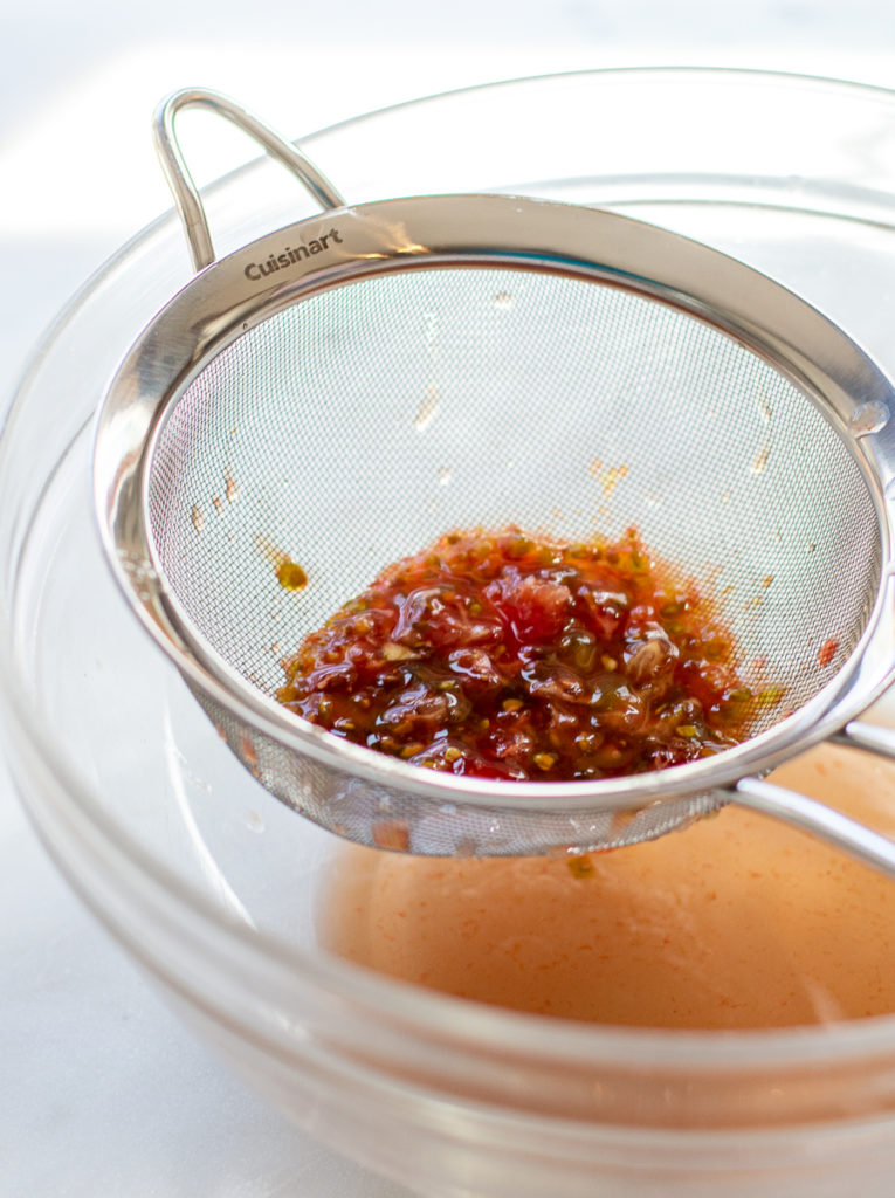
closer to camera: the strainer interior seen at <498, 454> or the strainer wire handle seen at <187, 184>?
The strainer wire handle is nearer the lens.
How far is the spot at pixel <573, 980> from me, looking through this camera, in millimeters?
342 mm.
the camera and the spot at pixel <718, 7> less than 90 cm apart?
yes
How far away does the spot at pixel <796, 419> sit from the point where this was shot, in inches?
It's 15.2 in away.
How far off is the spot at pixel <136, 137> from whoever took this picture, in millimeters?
The spot at pixel <136, 137> sits about 476 mm away.
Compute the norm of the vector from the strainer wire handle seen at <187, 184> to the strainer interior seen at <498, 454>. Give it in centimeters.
Just about 9.0 cm.
